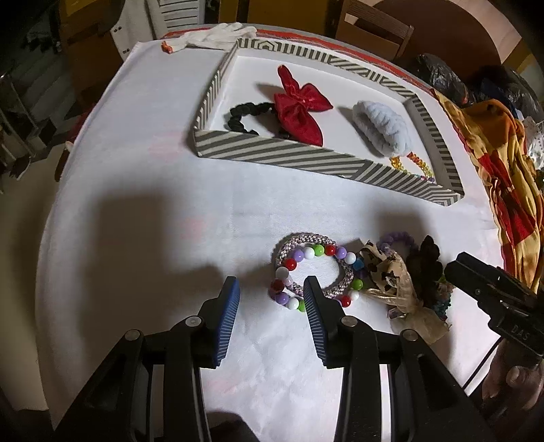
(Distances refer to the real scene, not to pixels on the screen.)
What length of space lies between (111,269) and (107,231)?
1.35 inches

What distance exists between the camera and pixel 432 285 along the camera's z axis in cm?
15.9

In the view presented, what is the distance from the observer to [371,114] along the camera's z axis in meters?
0.20

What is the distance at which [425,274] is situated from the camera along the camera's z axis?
0.16 metres

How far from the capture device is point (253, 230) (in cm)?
16.3

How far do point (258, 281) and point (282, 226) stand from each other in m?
0.05

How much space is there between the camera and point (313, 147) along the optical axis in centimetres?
15.6

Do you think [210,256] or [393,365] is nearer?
[393,365]

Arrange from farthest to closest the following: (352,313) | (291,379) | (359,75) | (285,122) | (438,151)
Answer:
(359,75) > (438,151) > (285,122) > (352,313) > (291,379)

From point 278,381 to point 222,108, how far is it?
266 mm

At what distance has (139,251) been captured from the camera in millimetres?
140

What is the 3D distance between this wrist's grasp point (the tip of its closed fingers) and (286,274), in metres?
0.02

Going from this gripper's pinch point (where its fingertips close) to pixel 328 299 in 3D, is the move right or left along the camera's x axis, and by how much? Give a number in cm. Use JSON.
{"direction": "right", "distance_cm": 2.7}

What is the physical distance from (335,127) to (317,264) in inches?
6.43

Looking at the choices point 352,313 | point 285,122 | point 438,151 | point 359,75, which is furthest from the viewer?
point 359,75

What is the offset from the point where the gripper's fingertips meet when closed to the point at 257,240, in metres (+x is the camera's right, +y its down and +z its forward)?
(-0.011, -0.025, 0.030)

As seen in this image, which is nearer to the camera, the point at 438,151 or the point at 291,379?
the point at 291,379

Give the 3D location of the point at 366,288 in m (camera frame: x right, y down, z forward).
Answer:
(0.078, 0.050, 0.157)

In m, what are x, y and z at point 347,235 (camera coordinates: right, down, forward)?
(0.066, 0.006, 0.177)

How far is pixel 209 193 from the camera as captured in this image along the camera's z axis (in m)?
0.17

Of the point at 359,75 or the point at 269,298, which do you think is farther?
the point at 359,75

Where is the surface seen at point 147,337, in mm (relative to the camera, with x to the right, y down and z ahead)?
(-53, 46, 68)

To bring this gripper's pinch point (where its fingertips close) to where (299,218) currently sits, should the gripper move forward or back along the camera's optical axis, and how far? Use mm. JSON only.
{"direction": "forward", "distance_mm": 43}

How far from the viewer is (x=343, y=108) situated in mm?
238

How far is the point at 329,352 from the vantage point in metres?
0.07

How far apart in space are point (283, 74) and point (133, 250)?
226mm

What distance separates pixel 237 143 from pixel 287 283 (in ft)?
0.38
